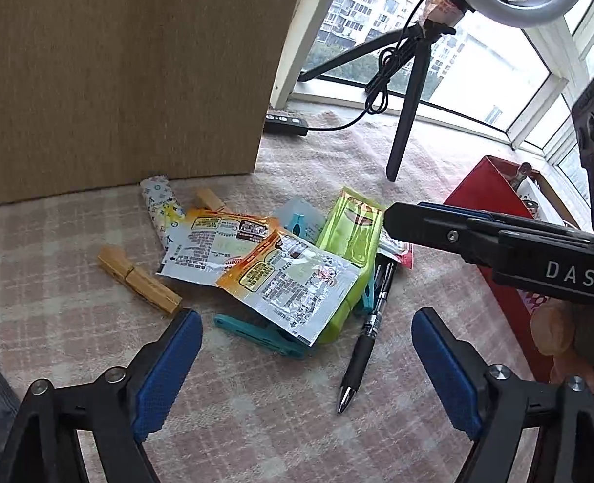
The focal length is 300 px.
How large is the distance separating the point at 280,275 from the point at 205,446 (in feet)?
0.332

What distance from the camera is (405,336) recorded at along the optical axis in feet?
0.672

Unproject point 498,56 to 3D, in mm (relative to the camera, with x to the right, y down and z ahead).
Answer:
(454, -414, 467)

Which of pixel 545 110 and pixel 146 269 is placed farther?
pixel 545 110

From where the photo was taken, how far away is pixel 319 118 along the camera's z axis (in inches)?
13.78

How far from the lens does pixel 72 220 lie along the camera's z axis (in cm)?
16.3

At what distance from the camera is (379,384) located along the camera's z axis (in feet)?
0.574

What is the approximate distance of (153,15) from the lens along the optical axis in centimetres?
12.4

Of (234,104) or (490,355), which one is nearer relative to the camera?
(234,104)

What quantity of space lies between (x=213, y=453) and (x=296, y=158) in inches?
10.03

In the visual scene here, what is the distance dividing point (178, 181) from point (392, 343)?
199 mm

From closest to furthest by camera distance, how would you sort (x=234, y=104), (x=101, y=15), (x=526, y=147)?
(x=101, y=15) < (x=234, y=104) < (x=526, y=147)

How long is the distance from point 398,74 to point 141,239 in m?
0.476

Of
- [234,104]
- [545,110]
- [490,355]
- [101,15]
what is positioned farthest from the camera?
[545,110]

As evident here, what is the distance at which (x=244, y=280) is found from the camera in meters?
0.154

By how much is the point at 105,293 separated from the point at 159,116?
11.8cm

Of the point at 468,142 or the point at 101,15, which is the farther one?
the point at 468,142

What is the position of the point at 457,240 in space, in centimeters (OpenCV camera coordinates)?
(7.2, 0.0, 12.0)

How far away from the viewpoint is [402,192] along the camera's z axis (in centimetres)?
31.7

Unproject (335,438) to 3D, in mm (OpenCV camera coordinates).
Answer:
(21, 113, 145)

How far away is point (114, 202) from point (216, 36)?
0.435ft

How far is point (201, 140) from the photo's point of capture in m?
0.203

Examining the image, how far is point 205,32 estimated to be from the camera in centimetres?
14.8
